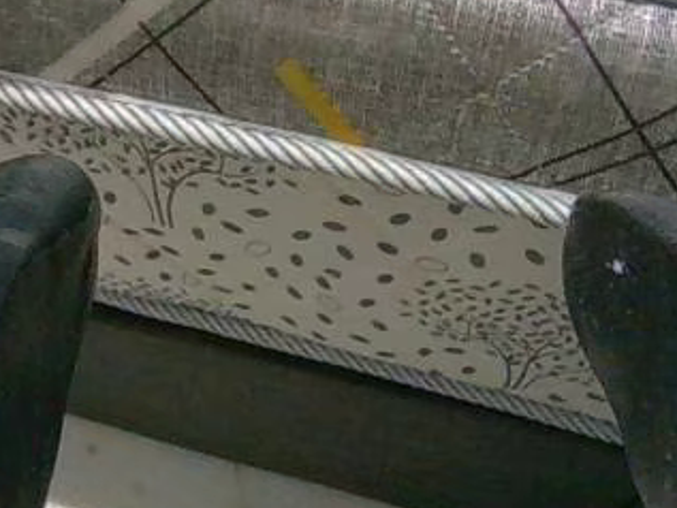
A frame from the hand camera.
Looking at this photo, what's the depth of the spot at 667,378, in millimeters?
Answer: The camera is 82 millimeters from the spot at 667,378.
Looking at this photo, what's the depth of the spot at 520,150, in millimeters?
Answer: The camera is 253 millimeters from the spot at 520,150.
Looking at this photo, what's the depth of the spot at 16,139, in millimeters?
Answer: The camera is 309 millimeters from the spot at 16,139.
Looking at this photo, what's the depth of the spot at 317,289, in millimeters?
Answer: The camera is 338 millimeters from the spot at 317,289.
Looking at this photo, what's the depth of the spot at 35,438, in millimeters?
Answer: The camera is 77 millimeters from the spot at 35,438.
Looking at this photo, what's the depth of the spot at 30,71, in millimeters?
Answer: The camera is 278 millimeters from the spot at 30,71.
